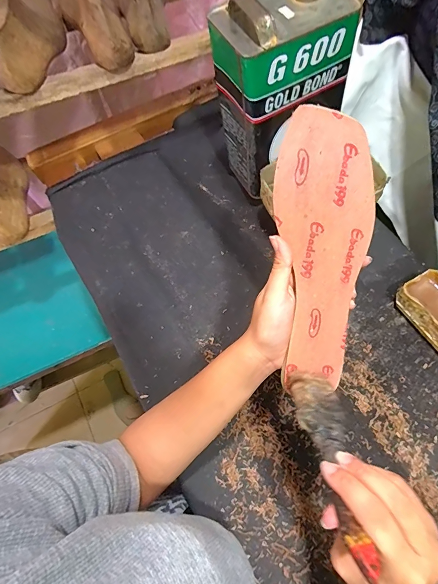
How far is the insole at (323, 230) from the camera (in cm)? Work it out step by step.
Edge pixels: (323, 107), (323, 378)
Actual span ~ 23.5 cm
Span in the image = 378 - 107 = 271 px
Focal length ~ 340 px
Depth = focal length * actual span / span in the image = 340 * 23.5 / 271 = 29.5 cm
